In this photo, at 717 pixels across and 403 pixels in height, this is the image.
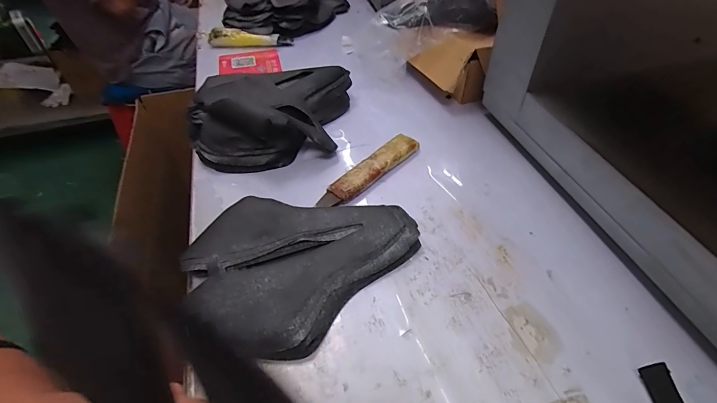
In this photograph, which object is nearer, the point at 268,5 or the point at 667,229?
the point at 667,229

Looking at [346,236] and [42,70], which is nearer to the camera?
[346,236]

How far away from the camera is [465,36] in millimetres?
617

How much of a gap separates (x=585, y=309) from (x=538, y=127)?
235 mm

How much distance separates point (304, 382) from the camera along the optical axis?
0.338m

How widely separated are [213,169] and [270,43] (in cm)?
40.6

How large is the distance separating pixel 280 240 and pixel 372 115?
0.344 metres

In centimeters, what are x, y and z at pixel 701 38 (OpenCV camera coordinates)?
(48.3, -23.0, 52.8)

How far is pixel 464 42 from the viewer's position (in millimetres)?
608

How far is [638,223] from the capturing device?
1.269 feet

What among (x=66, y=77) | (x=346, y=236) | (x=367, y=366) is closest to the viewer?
(x=367, y=366)

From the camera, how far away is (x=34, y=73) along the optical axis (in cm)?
211.7

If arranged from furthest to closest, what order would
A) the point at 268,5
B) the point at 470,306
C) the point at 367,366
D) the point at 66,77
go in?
1. the point at 66,77
2. the point at 268,5
3. the point at 470,306
4. the point at 367,366

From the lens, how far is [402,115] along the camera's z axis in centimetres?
68.6

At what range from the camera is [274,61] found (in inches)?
31.84

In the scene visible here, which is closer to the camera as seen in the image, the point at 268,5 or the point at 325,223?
the point at 325,223

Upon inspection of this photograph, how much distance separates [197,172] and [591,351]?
52.1 centimetres

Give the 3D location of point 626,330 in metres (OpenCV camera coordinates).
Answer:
(0.265, 0.127, 0.370)

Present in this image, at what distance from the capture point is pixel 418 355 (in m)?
0.353

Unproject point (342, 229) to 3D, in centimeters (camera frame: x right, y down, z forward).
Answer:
(-1.9, 3.3, 43.7)

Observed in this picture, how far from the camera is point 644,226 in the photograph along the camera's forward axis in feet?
1.258

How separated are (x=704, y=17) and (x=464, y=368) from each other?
1.846 feet

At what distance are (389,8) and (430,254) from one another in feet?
1.479
